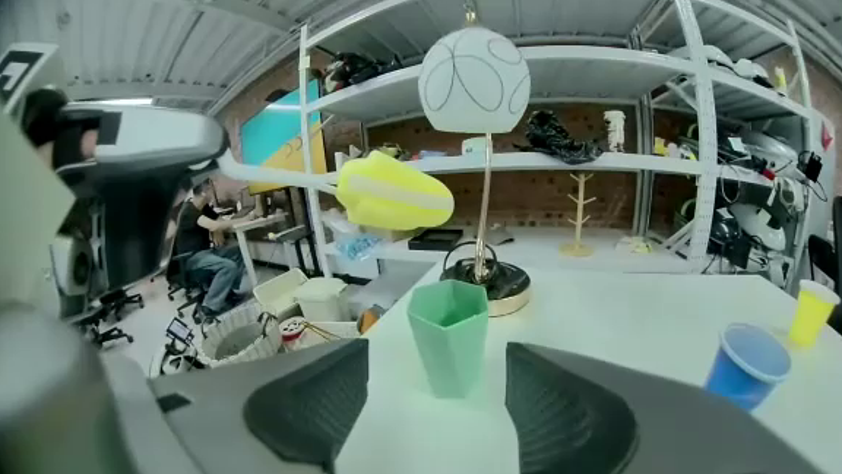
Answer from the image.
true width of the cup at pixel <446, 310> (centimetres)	5.2
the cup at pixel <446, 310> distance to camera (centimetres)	20.4
